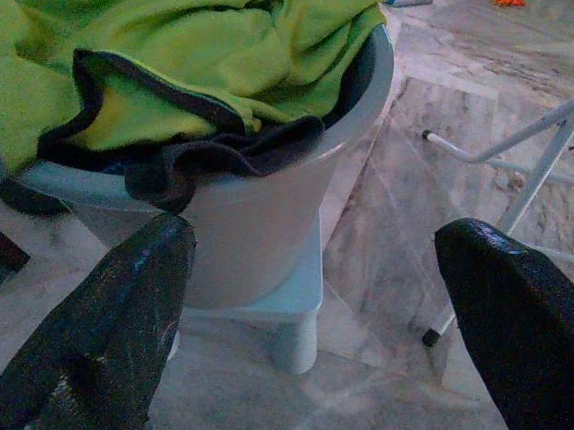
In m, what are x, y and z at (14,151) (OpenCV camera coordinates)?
(-0.129, -0.030, 0.176)

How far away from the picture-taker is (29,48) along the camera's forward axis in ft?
0.692

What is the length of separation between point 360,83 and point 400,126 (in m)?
0.845

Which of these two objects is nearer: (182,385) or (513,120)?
(182,385)

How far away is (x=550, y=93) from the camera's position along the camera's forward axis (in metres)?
1.202

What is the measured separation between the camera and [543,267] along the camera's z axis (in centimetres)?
7.1

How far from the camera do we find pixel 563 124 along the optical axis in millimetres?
602

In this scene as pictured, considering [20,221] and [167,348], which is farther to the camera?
[20,221]

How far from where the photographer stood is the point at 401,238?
871 mm

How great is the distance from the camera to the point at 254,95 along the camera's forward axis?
0.249 meters

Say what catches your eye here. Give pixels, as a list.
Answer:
- grey tub (268, 220)

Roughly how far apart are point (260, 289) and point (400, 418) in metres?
0.433

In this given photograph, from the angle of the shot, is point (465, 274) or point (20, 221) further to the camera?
point (20, 221)

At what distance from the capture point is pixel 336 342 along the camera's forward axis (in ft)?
2.415

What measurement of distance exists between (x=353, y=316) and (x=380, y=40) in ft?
1.980

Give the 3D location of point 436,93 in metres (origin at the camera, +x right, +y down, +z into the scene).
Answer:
(0.467, -0.380, 1.157)

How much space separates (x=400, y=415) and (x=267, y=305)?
0.389 m

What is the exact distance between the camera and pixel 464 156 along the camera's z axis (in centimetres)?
89.9
